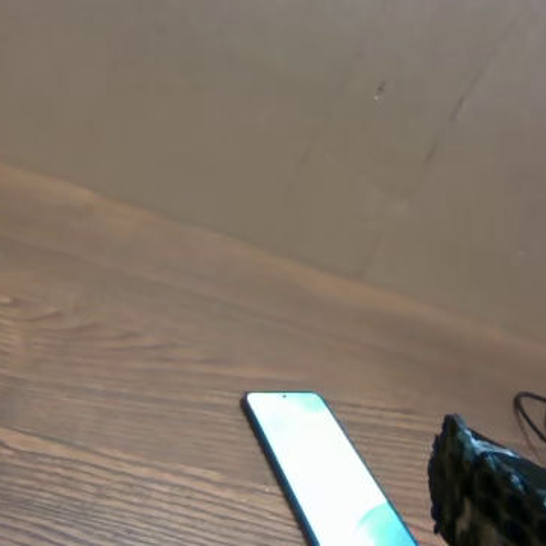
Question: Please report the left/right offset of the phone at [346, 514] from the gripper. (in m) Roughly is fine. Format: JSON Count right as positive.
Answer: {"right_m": 0.09}

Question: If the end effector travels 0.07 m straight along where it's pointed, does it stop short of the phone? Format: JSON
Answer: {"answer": true}

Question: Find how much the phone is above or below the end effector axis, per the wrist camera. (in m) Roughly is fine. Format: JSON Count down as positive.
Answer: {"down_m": 0.20}

